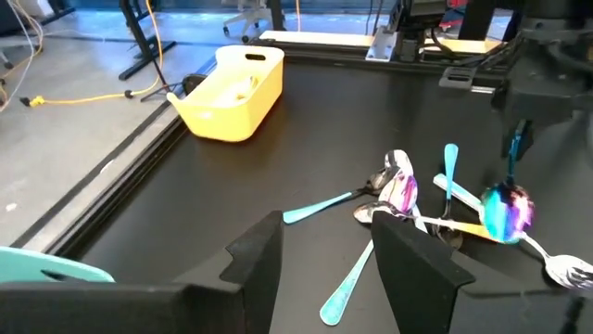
camera range to the surface at (207, 190) (cm): 43
the surface at (340, 27) camera range (cm): 282
depth reading for the surface at (221, 169) (cm): 46
the surface at (306, 114) depth from viewpoint (cm): 54
the surface at (95, 88) vs the surface at (99, 237) nearer: surface at (99, 237)
the surface at (207, 190) to the surface at (95, 88) dist (cm): 267
the surface at (305, 218) distance to camera (cm): 38
distance between the surface at (306, 114) and the surface at (221, 169) (cm): 18
